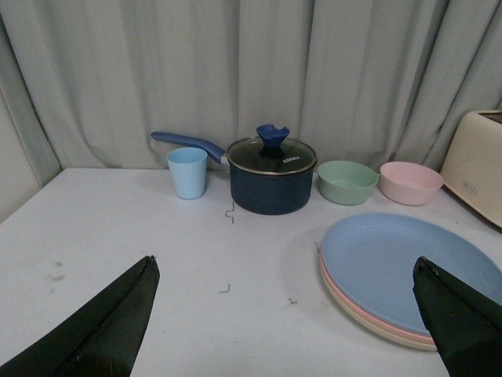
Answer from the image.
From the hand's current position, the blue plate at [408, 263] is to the right.
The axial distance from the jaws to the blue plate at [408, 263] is 271 mm.
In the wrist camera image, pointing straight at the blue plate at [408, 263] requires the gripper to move down.
